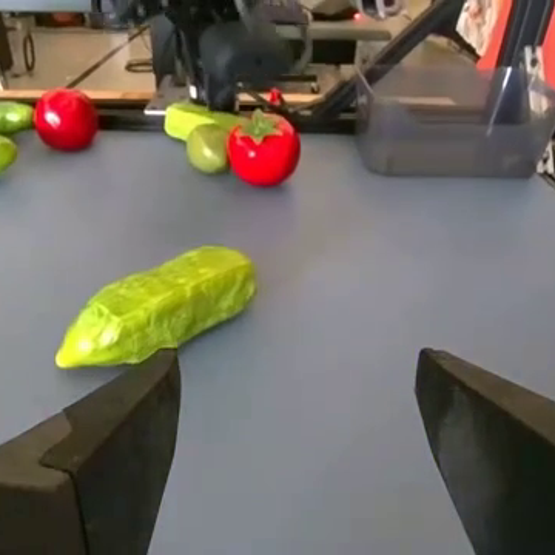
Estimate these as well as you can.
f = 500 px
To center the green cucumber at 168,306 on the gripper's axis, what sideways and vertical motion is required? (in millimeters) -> Move 59 mm left and 52 mm down.
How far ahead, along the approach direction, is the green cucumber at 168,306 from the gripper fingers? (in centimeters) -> Approx. 16.2 cm.
